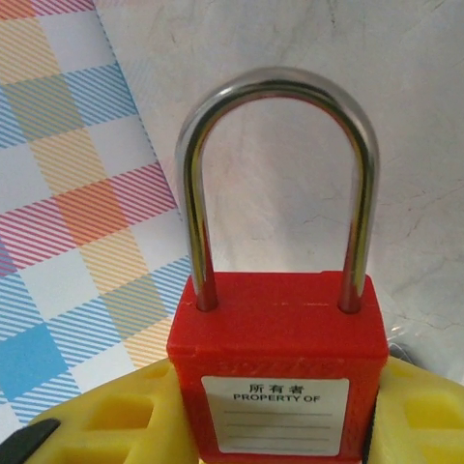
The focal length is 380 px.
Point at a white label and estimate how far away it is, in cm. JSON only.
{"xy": [263, 416], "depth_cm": 7.7}
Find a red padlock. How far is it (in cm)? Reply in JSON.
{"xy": [278, 357], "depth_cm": 6.8}
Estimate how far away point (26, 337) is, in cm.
57.2
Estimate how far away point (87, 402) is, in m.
0.068
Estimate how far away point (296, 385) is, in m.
0.071
